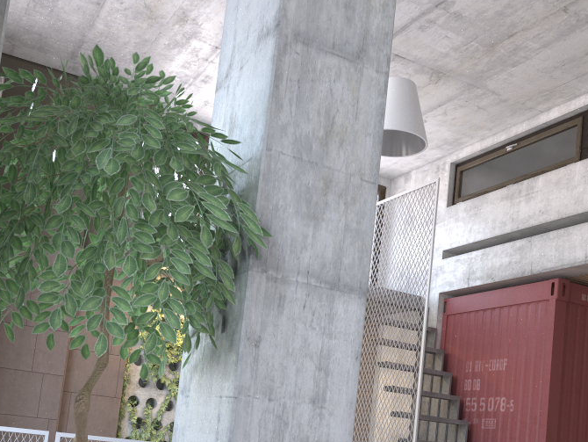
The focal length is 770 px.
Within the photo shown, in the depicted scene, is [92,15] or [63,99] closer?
[63,99]

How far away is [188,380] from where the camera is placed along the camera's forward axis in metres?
2.48

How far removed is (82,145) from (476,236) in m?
8.06

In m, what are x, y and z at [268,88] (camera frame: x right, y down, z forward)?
(-0.08, -0.39, 2.39)

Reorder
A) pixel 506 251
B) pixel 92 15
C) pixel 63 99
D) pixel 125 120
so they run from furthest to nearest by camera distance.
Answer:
pixel 506 251 > pixel 92 15 > pixel 63 99 > pixel 125 120

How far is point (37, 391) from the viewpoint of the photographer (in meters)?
8.39

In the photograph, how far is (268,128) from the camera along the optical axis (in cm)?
234

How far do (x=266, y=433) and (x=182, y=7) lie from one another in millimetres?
6312

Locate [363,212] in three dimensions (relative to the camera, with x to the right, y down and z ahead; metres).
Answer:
(0.22, -0.02, 2.44)

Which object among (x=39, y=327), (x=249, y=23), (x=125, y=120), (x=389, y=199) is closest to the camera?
(x=125, y=120)

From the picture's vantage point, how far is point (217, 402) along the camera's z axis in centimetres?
222

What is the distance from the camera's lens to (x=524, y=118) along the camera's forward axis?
925 cm

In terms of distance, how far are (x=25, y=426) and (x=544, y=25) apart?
21.8ft

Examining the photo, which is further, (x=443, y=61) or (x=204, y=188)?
(x=443, y=61)

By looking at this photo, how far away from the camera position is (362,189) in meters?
2.46

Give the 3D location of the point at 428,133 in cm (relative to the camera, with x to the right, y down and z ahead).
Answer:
(167, -106, 992)

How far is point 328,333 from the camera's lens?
7.54ft

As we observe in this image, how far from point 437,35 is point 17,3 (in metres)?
4.12

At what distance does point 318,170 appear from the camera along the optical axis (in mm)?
2394

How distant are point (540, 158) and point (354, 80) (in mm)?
7042

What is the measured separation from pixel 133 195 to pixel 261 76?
2.15 ft

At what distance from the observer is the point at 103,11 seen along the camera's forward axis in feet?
26.4

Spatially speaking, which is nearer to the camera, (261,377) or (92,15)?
(261,377)
